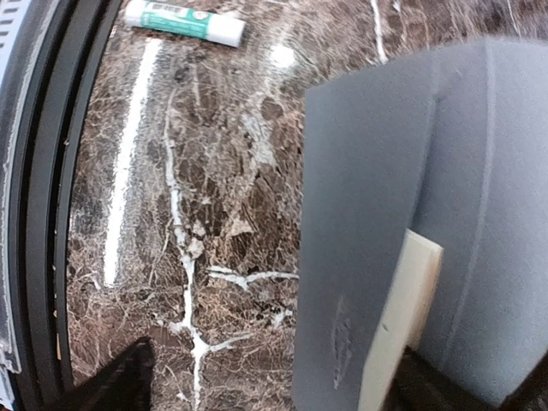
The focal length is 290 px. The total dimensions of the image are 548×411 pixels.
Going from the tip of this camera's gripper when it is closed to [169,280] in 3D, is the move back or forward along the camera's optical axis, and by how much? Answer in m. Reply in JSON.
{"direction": "forward", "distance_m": 0.105}

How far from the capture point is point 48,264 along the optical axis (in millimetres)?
180

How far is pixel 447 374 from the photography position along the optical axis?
6.0 cm

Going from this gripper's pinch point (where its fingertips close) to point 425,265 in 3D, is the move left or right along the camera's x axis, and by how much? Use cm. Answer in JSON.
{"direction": "right", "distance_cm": 3.9}

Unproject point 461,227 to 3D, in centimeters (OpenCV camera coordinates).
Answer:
(4.4, 0.5, 5.6)

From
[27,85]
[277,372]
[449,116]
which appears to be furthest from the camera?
[277,372]

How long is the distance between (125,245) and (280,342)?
14.2 centimetres

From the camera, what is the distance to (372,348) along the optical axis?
0.265 ft

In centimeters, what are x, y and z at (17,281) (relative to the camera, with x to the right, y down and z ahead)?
(-20.2, 6.1, 17.4)

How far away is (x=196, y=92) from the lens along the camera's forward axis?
18.6cm

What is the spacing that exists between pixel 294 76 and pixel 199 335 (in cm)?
20.6

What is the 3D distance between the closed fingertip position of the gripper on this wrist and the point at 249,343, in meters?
0.14

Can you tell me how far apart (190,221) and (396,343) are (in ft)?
0.51

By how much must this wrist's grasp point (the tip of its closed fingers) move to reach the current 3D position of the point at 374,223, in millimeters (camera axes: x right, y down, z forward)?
(31, -47, -12)

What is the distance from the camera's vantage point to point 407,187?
70 millimetres

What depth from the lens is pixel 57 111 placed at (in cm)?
16.7

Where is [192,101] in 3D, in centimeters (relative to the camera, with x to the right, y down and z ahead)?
(-5.0, -7.1, 18.6)

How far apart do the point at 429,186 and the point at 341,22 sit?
0.20 m

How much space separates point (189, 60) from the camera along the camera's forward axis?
0.596 ft

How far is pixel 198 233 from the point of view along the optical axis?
19.9 centimetres

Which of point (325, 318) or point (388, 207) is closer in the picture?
point (388, 207)

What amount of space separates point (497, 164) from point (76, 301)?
25.4 cm

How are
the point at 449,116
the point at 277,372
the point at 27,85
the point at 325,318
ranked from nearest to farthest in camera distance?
the point at 449,116
the point at 325,318
the point at 27,85
the point at 277,372

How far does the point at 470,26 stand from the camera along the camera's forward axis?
22.1 cm

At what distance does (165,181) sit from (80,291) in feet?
0.36

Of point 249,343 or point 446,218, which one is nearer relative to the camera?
point 446,218

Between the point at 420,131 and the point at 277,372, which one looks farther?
the point at 277,372
